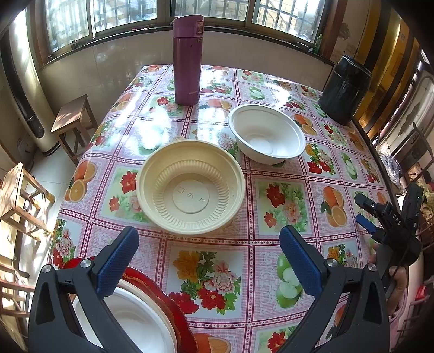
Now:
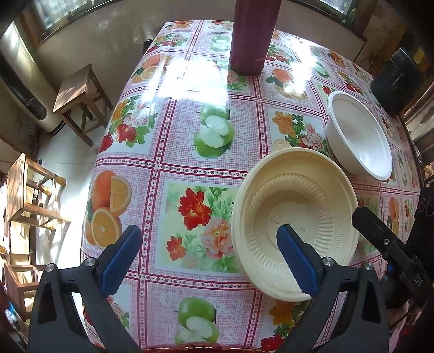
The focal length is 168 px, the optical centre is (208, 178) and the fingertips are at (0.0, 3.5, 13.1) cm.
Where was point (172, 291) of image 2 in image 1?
[106, 232]
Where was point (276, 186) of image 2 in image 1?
[181, 169]
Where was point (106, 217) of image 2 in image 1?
[80, 183]
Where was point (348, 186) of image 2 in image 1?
[235, 165]
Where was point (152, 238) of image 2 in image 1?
[102, 196]
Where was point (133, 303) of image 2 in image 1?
[80, 239]
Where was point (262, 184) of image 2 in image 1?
[168, 166]
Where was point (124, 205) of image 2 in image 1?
[91, 177]
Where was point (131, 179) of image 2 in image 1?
[98, 164]
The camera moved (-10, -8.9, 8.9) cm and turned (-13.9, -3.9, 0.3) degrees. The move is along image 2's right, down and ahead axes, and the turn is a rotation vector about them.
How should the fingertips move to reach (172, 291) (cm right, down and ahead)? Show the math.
In image 1: (106, 232)
Lens distortion: too large to triangulate
Estimated depth ≈ 14.3 cm
Right of the camera ≈ -3.8 cm
Down from the camera ≈ 11.8 cm
Offset = (right, down, depth) − fingertips = (-3.8, 11.8, 14.3) − (0.0, 3.5, 13.1) = (-3.8, 8.3, 1.2) cm
Between the fingers? no
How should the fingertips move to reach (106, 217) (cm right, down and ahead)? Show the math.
In image 1: (80, 183)
Lens distortion: large, but it mostly cancels out here
With the camera's turn undone = (80, 183) rotated by (13.9, 3.9, -0.3) degrees = (95, 143)
Parallax in y = 143 − 217 = -74 px
Pixels from centre = 143 − 178 = -35 px
Depth = (focal length × move down − pixels from centre × move ahead) / parallax = (168 × (-8.9) − (-35) × 8.9) / (-74) = (-1495.2 − (-311.5)) / (-74) = -1183.7 / (-74) = 16.0 cm
Right of the camera ≈ -11.4 cm
Down from the camera ≈ 4.4 cm
Offset = (right, down, depth) − fingertips = (-11.4, 4.4, 16.0) − (0.0, 3.5, 13.1) = (-11.4, 0.9, 2.9) cm
Between the fingers? no
